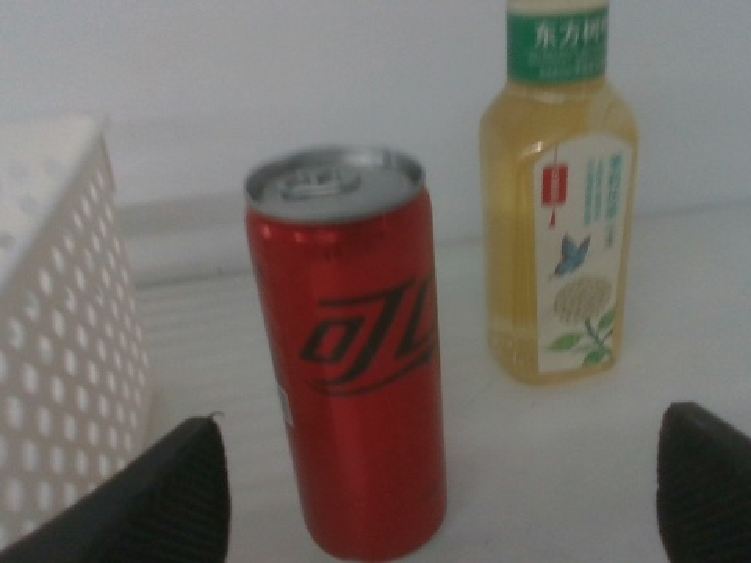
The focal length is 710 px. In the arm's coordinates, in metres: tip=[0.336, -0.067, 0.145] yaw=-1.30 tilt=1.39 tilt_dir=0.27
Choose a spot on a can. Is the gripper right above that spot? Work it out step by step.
Can: pixel (349, 401)
Going straight down, the gripper lands: below the image
Error right in the image ≈ -0.025 m
Error up in the image ≈ 0.085 m
Image right, in the arm's axes = (cos(yaw), sin(yaw)) = (cos(-1.30), sin(-1.30)) = (0.267, -0.964)
Image up, in the arm's axes = (-sin(yaw), cos(yaw)) = (0.964, 0.267)
Move = error right × image right + error up × image up = -0.025 × (0.267, -0.964) + 0.085 × (0.964, 0.267) = (0.075, 0.047) m
Goal = tip + move = (0.336, -0.067) + (0.075, 0.047) = (0.411, -0.020) m
Distance to move = √(0.075² + 0.047²) = 0.089 m
Lined up (within 0.02 m)? 0.089 ≥ 0.02, so no
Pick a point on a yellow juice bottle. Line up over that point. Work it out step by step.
Yellow juice bottle: pixel (564, 211)
Going straight down, the gripper lands: below the image
Error right in the image ≈ 0.060 m
Error up in the image ≈ 0.190 m
Image right, in the arm's axes = (cos(yaw), sin(yaw)) = (cos(-1.30), sin(-1.30)) = (0.267, -0.964)
Image up, in the arm's axes = (-sin(yaw), cos(yaw)) = (0.964, 0.267)
Move = error right × image right + error up × image up = 0.060 × (0.267, -0.964) + 0.190 × (0.964, 0.267) = (0.199, -0.007) m
Goal = tip + move = (0.336, -0.067) + (0.199, -0.007) = (0.535, -0.074) m
Distance to move = √(0.199² + (-0.007)²) = 0.199 m
Lined up before moving (within 0.02 m)? 0.199 ≥ 0.02, so no
